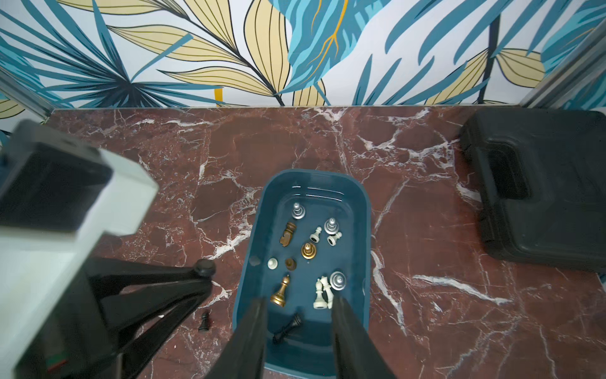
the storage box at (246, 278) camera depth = 290 mm
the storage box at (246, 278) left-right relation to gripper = Left
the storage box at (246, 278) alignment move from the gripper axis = 71 mm left, 147 mm down
